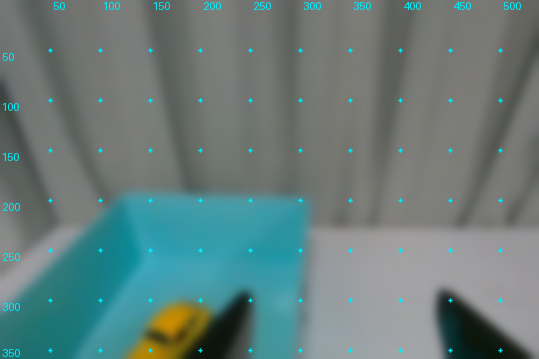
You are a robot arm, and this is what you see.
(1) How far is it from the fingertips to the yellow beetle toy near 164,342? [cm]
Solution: approx. 30.7 centimetres
